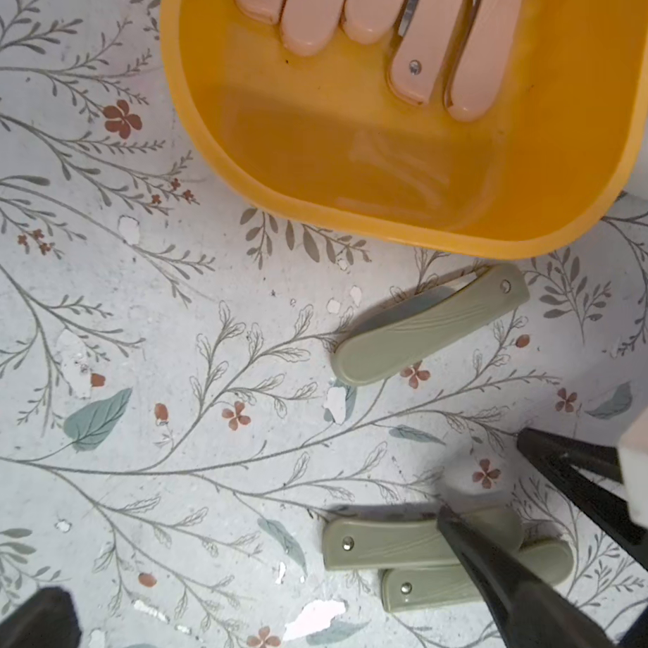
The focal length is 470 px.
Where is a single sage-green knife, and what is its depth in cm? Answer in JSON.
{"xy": [431, 325], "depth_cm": 22.0}
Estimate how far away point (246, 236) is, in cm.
21.1
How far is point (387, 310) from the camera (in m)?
0.222
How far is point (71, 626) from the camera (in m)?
0.096
